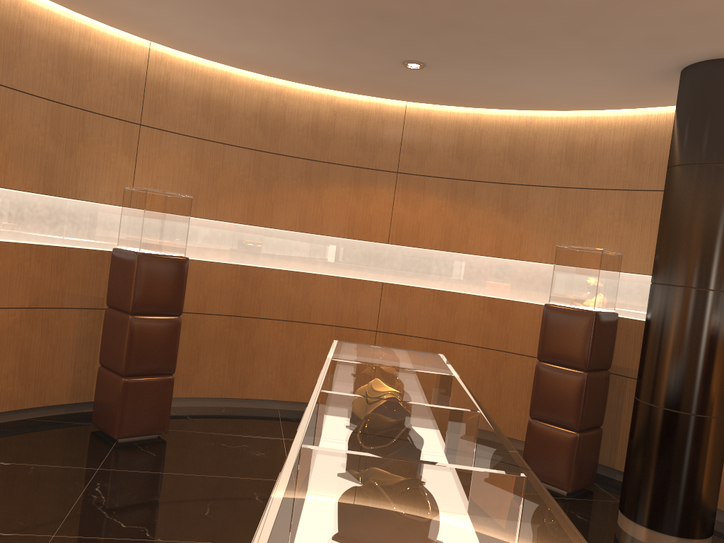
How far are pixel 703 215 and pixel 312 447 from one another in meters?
3.68

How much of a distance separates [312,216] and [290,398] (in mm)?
1891

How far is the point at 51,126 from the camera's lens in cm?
501

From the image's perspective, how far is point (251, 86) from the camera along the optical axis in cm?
615

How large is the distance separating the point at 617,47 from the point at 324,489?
397 centimetres

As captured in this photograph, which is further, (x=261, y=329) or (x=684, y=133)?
(x=261, y=329)

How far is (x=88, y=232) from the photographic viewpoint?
17.6 feet

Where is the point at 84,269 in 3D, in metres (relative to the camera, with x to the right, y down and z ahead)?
(-2.38, -0.02, 5.37)

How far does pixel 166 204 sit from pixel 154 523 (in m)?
2.42

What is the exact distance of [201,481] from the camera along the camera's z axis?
4.36 metres

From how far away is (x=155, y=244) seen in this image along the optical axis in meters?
4.94

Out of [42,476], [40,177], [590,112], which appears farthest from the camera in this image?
[590,112]

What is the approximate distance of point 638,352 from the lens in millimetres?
5513

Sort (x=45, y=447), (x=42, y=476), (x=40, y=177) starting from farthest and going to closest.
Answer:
(x=40, y=177)
(x=45, y=447)
(x=42, y=476)

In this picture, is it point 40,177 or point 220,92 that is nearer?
point 40,177

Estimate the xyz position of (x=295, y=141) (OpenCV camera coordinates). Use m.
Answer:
(-0.67, -1.32, 6.35)

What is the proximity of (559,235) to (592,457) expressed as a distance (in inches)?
81.4

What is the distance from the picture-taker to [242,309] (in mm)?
6281

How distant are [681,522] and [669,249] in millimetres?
1840

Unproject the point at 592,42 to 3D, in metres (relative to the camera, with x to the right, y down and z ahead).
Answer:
(1.54, -1.53, 4.20)

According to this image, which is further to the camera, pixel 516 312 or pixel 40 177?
pixel 516 312

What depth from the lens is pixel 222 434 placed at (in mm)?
5448

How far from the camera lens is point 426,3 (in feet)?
12.8
